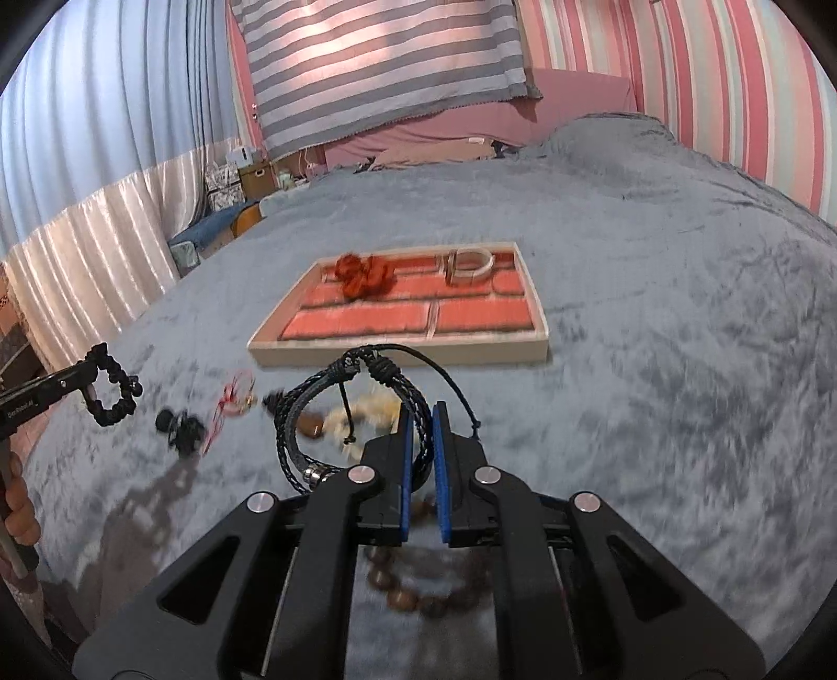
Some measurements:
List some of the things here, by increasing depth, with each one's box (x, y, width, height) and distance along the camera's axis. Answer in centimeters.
- brown wooden bead bracelet: [364, 498, 126, 121], 16.0 cm
- shallow wooden tray: [247, 242, 302, 125], 29.3 cm
- red string bracelet: [202, 370, 54, 85], 31.8 cm
- red scrunchie: [335, 253, 60, 48], 46.0 cm
- brown cardboard box: [238, 161, 39, 39], 195.2 cm

